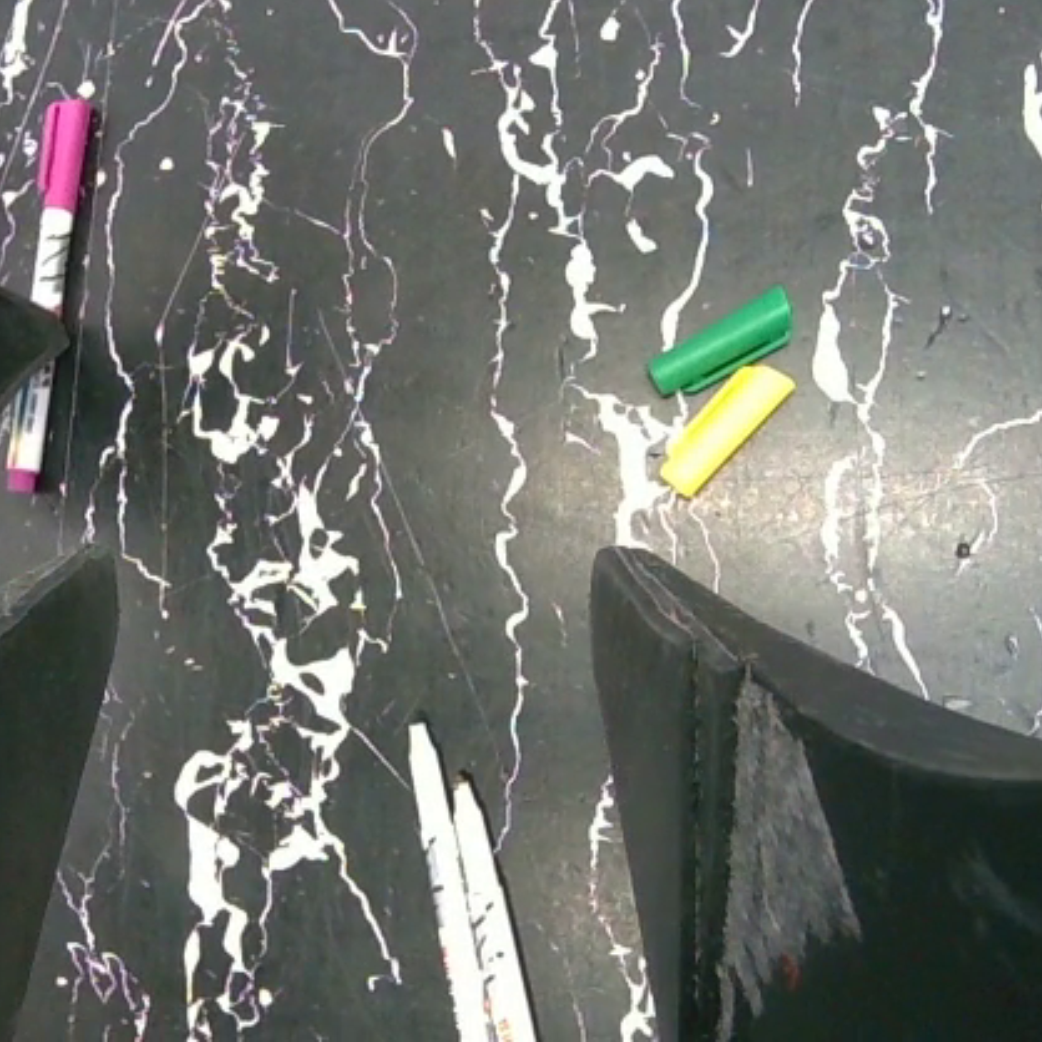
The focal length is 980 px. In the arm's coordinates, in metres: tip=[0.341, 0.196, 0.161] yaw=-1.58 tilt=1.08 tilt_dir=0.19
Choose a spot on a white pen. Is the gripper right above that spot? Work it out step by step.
White pen: at (439, 841)
Where the gripper would land: (537, 589)
Error right in the picture ~ -0.028 m
Error up in the picture ~ -0.070 m
Picture right, in the arm's axes = (cos(yaw), sin(yaw)) = (cos(-1.58), sin(-1.58)) = (-0.009, -1.000)
Picture up, in the arm's axes = (-sin(yaw), cos(yaw)) = (1.000, -0.009)
Move = error right * picture right + error up * picture up = -0.028 * (-0.009, -1.000) + (-0.070) * (1.000, -0.009) = (-0.070, 0.029) m
Goal = tip + move = (0.341, 0.196) + (-0.070, 0.029) = (0.271, 0.225) m
Length of the move = sqrt((-0.070)**2 + 0.029**2) = 0.076 m
Lined up (within 0.02 m)? 0.076 >= 0.02, so no
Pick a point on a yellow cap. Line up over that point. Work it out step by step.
Yellow cap: at (756, 387)
Where the gripper would land: (537, 589)
Error right in the picture ~ 0.063 m
Error up in the picture ~ 0.053 m
Picture right, in the arm's axes = (cos(yaw), sin(yaw)) = (cos(-1.58), sin(-1.58)) = (-0.009, -1.000)
Picture up, in the arm's axes = (-sin(yaw), cos(yaw)) = (1.000, -0.009)
Move = error right * picture right + error up * picture up = 0.063 * (-0.009, -1.000) + 0.053 * (1.000, -0.009) = (0.052, -0.063) m
Goal = tip + move = (0.341, 0.196) + (0.052, -0.063) = (0.393, 0.133) m
Length of the move = sqrt(0.052**2 + (-0.063)**2) = 0.082 m
Already lined up (within 0.02 m)? 0.082 >= 0.02, so no
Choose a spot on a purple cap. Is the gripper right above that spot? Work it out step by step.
Purple cap: at (63, 150)
Where the gripper would land: (537, 589)
Error right in the picture ~ -0.160 m
Error up in the picture ~ 0.153 m
Picture right, in the arm's axes = (cos(yaw), sin(yaw)) = (cos(-1.58), sin(-1.58)) = (-0.009, -1.000)
Picture up, in the arm's axes = (-sin(yaw), cos(yaw)) = (1.000, -0.009)
Move = error right * picture right + error up * picture up = -0.160 * (-0.009, -1.000) + 0.153 * (1.000, -0.009) = (0.154, 0.159) m
Goal = tip + move = (0.341, 0.196) + (0.154, 0.159) = (0.495, 0.355) m
Length of the move = sqrt(0.154**2 + 0.159**2) = 0.221 m
Lined up (within 0.02 m)? 0.221 >= 0.02, so no
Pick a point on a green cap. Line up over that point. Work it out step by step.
Green cap: at (749, 332)
Where the gripper would land: (537, 589)
Error right in the picture ~ 0.061 m
Error up in the picture ~ 0.068 m
Picture right, in the arm's axes = (cos(yaw), sin(yaw)) = (cos(-1.58), sin(-1.58)) = (-0.009, -1.000)
Picture up, in the arm's axes = (-sin(yaw), cos(yaw)) = (1.000, -0.009)
Move = error right * picture right + error up * picture up = 0.061 * (-0.009, -1.000) + 0.068 * (1.000, -0.009) = (0.067, -0.062) m
Goal = tip + move = (0.341, 0.196) + (0.067, -0.062) = (0.408, 0.134) m
Length of the move = sqrt(0.067**2 + (-0.062)**2) = 0.091 m
Already lined up (within 0.02 m)? 0.091 >= 0.02, so no
